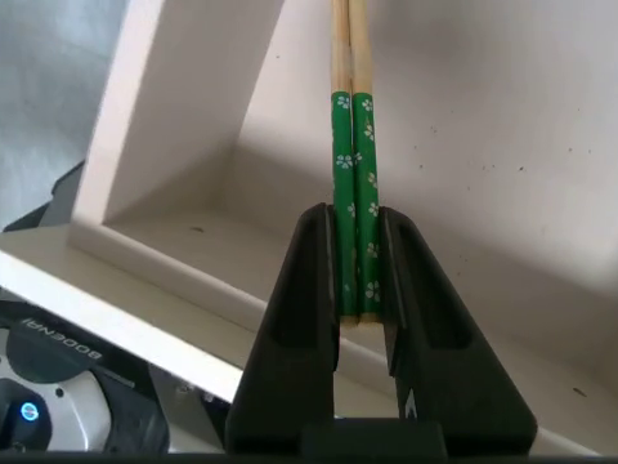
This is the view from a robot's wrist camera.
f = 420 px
[INFO] farthest of the surface at (177,317) and the surface at (263,126): surface at (263,126)
[INFO] d(the surface at (586,250), the surface at (477,172)) (millimeters): 98
[INFO] dist the surface at (263,126) to the surface at (386,58) (millimeters): 108
[INFO] distance to the surface at (97,21) minus distance to the surface at (586,250) (millimeters): 447
[INFO] straight-line distance the surface at (97,21) to the surface at (177,317) (millimeters): 750
[INFO] the surface at (477,172) depth value (millimeters): 309
